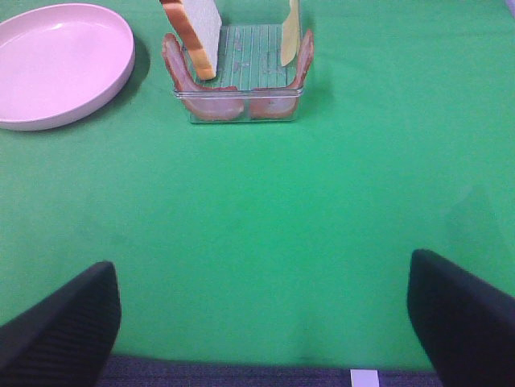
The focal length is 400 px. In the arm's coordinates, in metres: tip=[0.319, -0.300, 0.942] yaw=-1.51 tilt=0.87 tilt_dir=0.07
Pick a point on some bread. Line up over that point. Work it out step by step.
Bread: pixel (195, 19)
Spot straight below the gripper: (253, 355)
Offset right in the image ≈ -0.060 m
Offset up in the image ≈ 0.326 m
Image right, in the arm's axes = (cos(yaw), sin(yaw)) = (cos(-1.51), sin(-1.51)) = (0.061, -0.998)
Image up, in the arm's axes = (-sin(yaw), cos(yaw)) = (0.998, 0.061)
Move = offset right × image right + offset up × image up = -0.060 × (0.061, -0.998) + 0.326 × (0.998, 0.061) = (0.322, 0.080) m
Target = tip + move = (0.319, -0.300) + (0.322, 0.080) = (0.641, -0.220) m
Distance to move = √(0.322² + 0.080²) = 0.332 m
Lined up before moving (within 0.02 m)? 0.332 ≥ 0.02, so no
